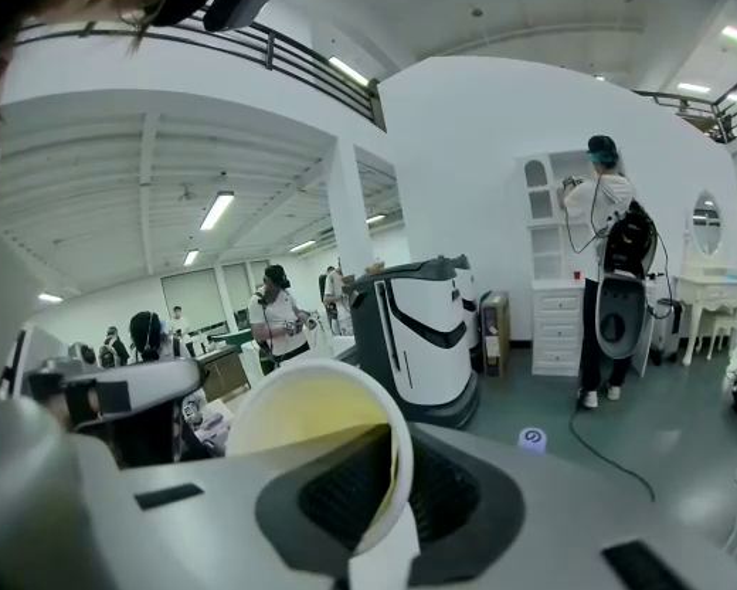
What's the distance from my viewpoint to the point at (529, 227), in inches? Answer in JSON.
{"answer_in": 58.9}

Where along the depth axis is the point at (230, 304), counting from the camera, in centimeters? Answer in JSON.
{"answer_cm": 546.6}

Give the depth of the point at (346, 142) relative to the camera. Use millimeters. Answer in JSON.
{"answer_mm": 1816}

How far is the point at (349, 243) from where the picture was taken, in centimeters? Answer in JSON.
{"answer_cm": 183.5}

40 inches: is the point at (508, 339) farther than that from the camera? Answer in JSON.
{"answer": true}

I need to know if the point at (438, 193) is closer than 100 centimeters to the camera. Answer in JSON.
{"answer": false}

